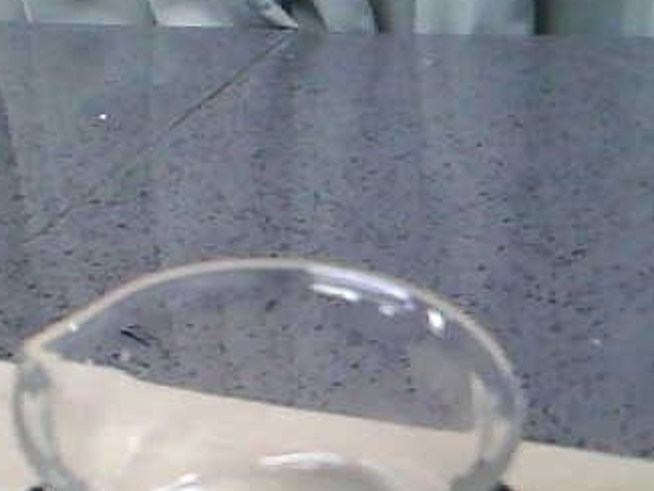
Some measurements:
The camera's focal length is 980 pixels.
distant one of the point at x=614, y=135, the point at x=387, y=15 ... The point at x=387, y=15.
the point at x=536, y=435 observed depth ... 0.212 m.
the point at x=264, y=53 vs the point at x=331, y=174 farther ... The point at x=264, y=53.
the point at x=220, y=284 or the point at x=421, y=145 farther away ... The point at x=421, y=145.
